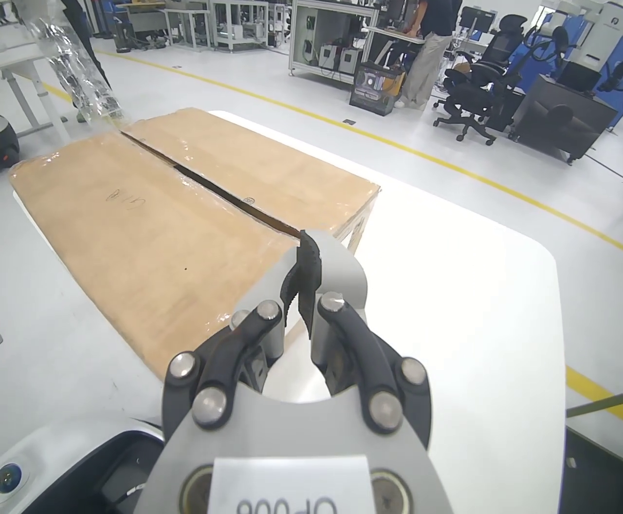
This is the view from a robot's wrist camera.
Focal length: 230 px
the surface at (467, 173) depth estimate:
194.0 centimeters
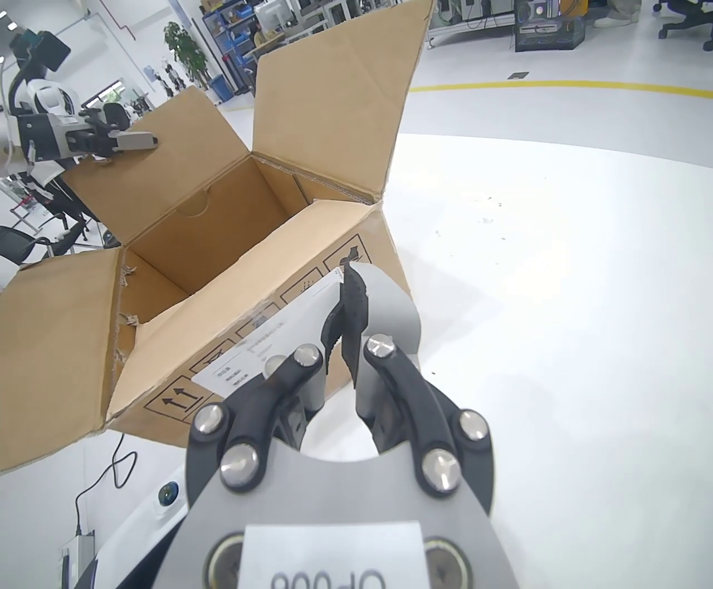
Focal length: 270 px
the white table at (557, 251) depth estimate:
28.0 centimeters
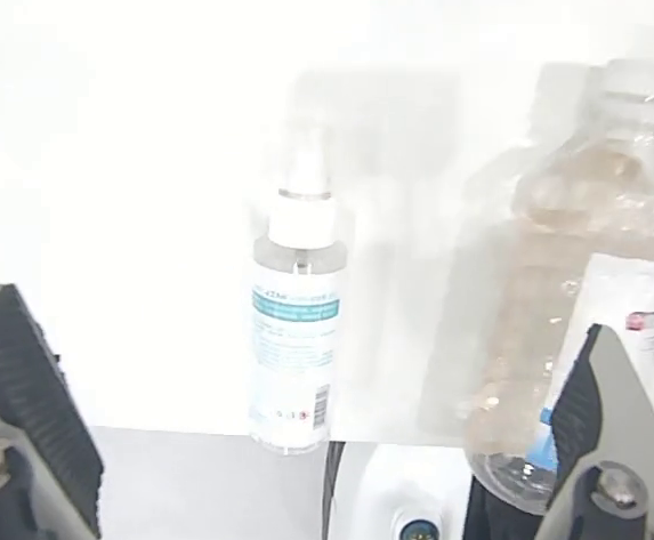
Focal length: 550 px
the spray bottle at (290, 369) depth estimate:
22.5 centimeters
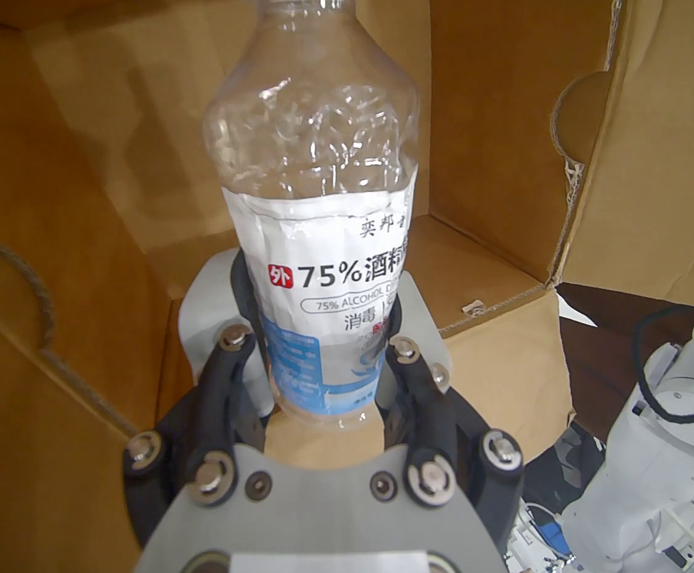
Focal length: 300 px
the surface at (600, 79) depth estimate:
14.8 centimeters
